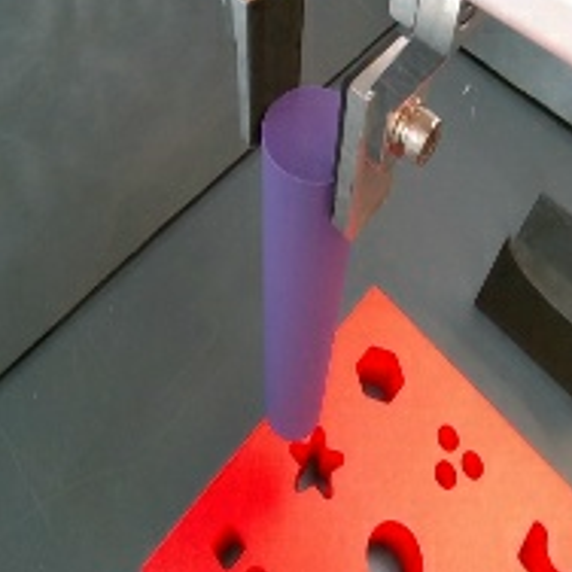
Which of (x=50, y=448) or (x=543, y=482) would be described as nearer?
(x=543, y=482)

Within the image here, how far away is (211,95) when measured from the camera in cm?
46.7

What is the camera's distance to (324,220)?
161 millimetres

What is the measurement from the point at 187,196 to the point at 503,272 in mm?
290

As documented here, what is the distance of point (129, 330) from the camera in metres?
0.416

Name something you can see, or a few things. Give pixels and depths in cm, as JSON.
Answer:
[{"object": "dark grey holder", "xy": [570, 293], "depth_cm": 43.9}, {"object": "red block", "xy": [460, 518], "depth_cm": 31.2}]

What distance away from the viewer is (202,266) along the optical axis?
0.445m

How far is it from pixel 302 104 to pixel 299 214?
0.094 ft

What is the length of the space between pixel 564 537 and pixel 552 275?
20.1cm

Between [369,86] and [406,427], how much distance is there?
25.0 cm

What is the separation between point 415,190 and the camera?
490mm

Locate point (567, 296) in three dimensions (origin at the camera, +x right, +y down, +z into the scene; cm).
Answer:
(25.8, 0.7, 43.8)

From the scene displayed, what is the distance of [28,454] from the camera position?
368 millimetres

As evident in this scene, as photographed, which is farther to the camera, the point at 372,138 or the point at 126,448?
the point at 126,448

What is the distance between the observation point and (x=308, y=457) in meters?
0.360

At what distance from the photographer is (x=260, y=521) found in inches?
12.11

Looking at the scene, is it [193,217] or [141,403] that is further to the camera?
[193,217]

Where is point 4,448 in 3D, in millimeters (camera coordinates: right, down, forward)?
(-219, 95, 370)
